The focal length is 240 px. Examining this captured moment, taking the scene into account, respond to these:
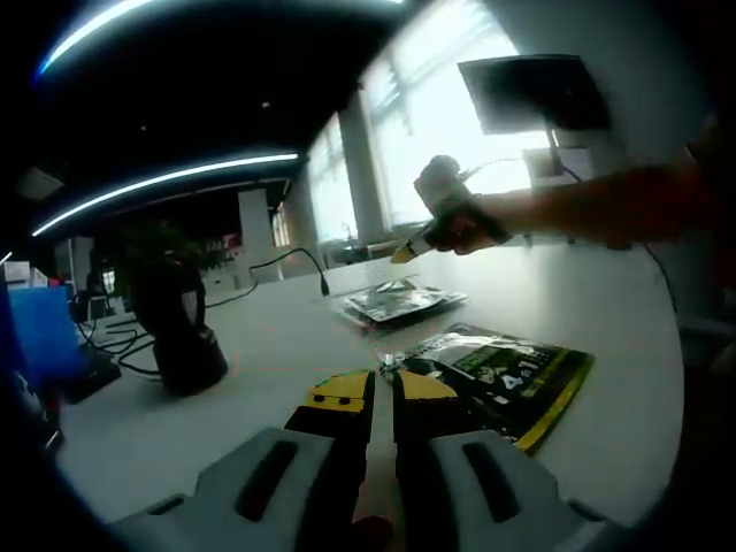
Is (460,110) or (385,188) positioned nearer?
(460,110)

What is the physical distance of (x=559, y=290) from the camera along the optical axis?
0.915 feet

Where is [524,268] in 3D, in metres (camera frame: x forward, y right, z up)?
(0.447, 0.317, 0.001)

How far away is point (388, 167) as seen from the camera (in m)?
2.236

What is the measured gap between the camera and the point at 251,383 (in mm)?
210

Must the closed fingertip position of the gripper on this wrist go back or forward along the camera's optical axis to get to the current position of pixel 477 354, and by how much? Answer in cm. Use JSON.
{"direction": "forward", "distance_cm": 5.3}

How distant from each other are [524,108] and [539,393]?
101.2 cm

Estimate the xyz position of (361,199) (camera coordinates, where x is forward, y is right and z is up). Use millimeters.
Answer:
(2749, -165, 809)

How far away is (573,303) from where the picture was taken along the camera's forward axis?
0.225 m

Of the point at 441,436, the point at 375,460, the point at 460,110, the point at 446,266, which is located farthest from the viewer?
the point at 460,110

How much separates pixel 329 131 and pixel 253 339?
11.555 feet

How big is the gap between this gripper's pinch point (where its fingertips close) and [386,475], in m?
0.066

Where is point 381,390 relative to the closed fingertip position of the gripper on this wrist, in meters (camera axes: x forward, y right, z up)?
(0.052, 0.007, -0.046)

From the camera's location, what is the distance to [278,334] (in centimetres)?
36.2

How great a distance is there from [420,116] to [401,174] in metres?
0.573

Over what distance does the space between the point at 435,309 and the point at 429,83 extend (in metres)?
1.956

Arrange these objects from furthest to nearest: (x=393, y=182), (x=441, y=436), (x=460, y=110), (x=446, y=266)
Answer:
(x=393, y=182) → (x=460, y=110) → (x=446, y=266) → (x=441, y=436)

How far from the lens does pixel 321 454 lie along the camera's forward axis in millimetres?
52

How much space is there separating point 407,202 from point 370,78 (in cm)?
150.1

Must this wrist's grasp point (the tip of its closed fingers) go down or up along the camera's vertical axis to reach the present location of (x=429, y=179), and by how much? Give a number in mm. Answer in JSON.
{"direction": "up", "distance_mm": 170}

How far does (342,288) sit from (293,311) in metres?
0.168

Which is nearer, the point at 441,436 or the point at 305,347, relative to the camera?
the point at 441,436

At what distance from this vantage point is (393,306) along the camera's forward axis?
341 mm

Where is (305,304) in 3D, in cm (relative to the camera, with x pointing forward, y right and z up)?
(53.3, -16.0, -8.0)

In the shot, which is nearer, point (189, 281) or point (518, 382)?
point (518, 382)

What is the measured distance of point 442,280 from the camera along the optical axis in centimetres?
51.2

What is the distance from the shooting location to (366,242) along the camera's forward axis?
9.498 ft
